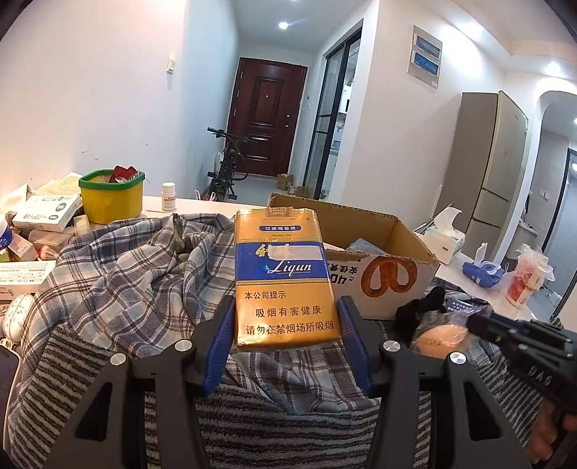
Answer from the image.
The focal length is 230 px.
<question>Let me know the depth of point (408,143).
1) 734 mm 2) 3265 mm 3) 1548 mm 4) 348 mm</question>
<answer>3</answer>
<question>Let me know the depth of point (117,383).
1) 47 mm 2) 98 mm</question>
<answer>1</answer>
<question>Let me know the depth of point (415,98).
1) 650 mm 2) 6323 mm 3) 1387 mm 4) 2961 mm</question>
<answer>3</answer>
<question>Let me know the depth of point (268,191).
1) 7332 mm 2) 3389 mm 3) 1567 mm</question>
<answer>2</answer>
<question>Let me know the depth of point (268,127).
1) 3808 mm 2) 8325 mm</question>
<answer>1</answer>
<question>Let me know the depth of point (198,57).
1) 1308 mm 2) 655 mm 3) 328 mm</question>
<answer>1</answer>
